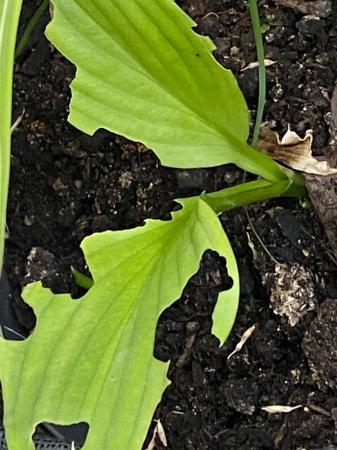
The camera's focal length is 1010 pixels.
Okay, and how long is the white root fragment at x=280, y=409 in centimetres? Leave out the unit.
1.3
To grasp the plant debris at x=291, y=291, what opening width is needed in centimetres? Leave out the unit.
1.5
I'd like to know the width of the plant stem at x=251, y=194. Report lengths in centimetres. Leave out the unit.
0.7
How long is it, the plant stem at x=251, y=194 in centimetres? Leave out the unit.
3.2
